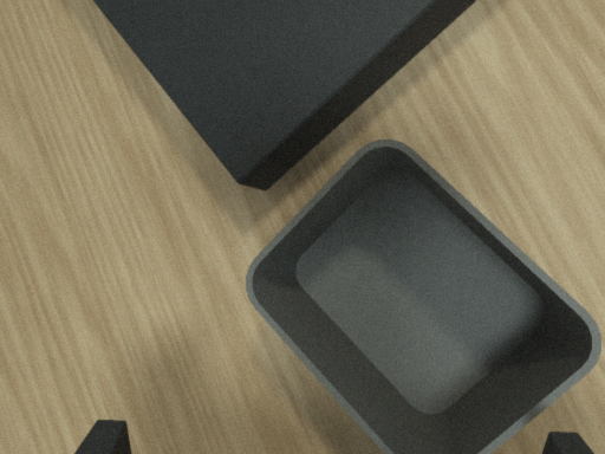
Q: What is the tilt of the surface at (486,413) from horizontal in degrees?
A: 90
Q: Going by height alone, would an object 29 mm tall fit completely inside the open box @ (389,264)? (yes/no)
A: Yes
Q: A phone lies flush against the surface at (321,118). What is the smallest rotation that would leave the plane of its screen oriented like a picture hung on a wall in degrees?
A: 0
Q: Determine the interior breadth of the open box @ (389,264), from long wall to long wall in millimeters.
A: 62
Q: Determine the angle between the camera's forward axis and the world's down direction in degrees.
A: 15
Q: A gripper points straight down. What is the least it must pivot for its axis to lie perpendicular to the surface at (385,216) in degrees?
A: 0
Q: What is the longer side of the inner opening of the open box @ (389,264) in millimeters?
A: 80
